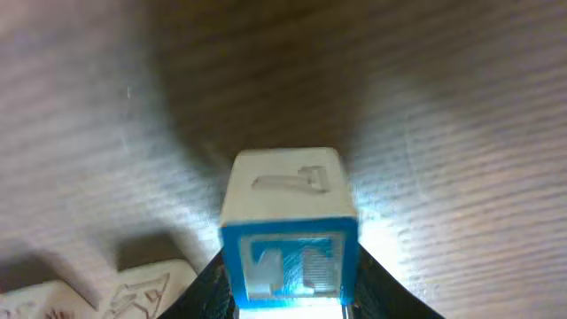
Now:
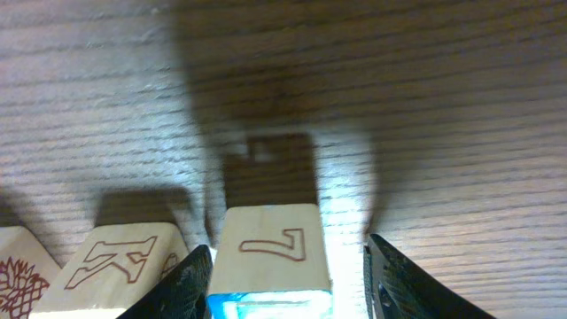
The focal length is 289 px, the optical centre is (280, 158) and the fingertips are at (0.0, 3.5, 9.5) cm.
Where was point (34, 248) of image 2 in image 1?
[72, 297]
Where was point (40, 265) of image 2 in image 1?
[78, 311]
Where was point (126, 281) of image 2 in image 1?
[145, 318]
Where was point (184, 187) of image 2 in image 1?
[188, 226]
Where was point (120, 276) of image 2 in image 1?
[140, 314]
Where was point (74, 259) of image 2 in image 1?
[104, 302]
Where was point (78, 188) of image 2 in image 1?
[97, 241]
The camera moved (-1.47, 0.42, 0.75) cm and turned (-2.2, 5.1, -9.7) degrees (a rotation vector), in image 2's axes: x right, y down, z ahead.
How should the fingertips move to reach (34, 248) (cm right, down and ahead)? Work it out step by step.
In image 1: (72, 297)
Lens distortion: small, but the parallax is too slight for a reliable depth
Depth by eye ~ 9.9 cm
Right of the camera = (x - centre x) * depth / focal length = (34 - 280) * 9.9 / 289 = -8.4 cm
Down from the camera = (y - centre y) * depth / focal length = (248 - 158) * 9.9 / 289 = 3.1 cm
From the fingertips = (right, down, depth) - fingertips = (-8.4, 3.1, 9.9) - (0.0, 3.5, 9.5) = (-8.4, -0.4, 0.4) cm
Would closing now pinch that exact spot? no
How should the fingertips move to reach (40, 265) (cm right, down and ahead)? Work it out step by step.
In image 1: (78, 311)
Lens distortion: small
Corrected for the turn = (78, 311) rotated by (2.2, -5.1, 9.7) degrees = (17, 268)
Parallax in x = 17 - 40 = -23 px
Pixels from centre = 17 - 280 = -263 px
Depth = (focal length * move right - pixels from centre * move ahead) / parallax = (289 * (-1.47) - (-263) * 0.75) / (-23) = (-424.83 - (-197.25)) / (-23) = -227.58 / (-23) = 9.9 cm
Right of the camera ~ -8.4 cm
Down from the camera ~ 3.7 cm
From the fingertips = (right, down, depth) - fingertips = (-8.4, 3.7, 9.9) - (0.0, 3.5, 9.5) = (-8.4, 0.2, 0.4) cm
Would closing now pinch that exact spot? no
